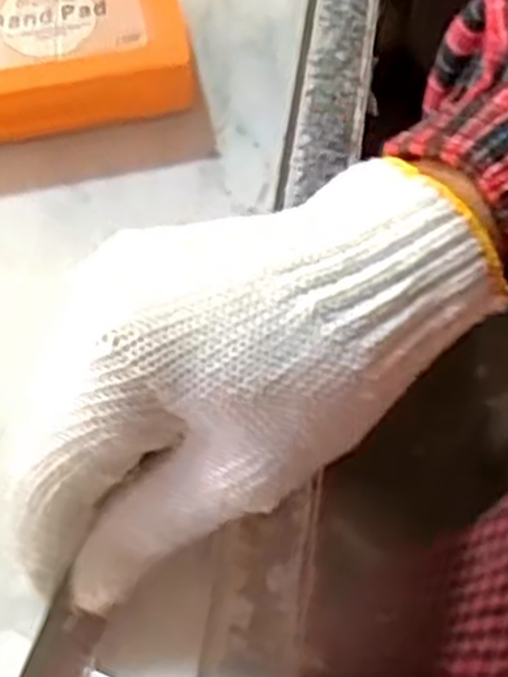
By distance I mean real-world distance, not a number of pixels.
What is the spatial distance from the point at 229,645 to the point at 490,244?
0.137 m

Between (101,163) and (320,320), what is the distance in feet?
0.454

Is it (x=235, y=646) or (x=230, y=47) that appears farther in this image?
(x=230, y=47)

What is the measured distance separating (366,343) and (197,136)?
0.138 metres

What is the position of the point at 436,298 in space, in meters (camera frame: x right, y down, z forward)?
(0.045, -0.010, 0.246)

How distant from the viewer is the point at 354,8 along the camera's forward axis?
1.272 feet

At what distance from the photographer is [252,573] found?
29.7cm

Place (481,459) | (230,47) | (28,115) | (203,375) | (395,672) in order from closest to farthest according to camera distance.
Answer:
(203,375) < (28,115) < (230,47) < (395,672) < (481,459)

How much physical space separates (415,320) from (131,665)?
0.124m

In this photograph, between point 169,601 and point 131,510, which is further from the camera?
point 169,601

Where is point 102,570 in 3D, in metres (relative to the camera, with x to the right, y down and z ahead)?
(-0.040, 0.061, 0.262)

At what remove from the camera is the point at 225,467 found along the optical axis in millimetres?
245

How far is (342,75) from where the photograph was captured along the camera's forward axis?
372 mm

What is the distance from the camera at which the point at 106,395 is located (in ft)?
0.764

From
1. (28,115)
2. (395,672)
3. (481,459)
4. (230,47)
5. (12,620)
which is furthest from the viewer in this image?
(481,459)

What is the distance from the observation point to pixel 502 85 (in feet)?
0.867

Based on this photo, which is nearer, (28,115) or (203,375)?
(203,375)

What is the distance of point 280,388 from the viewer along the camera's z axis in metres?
0.234

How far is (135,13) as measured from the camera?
0.328m

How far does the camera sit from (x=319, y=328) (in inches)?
9.32

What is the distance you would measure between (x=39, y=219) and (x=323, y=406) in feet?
0.461

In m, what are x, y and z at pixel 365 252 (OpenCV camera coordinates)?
(0.027, -0.022, 0.244)

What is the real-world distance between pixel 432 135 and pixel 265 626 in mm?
151
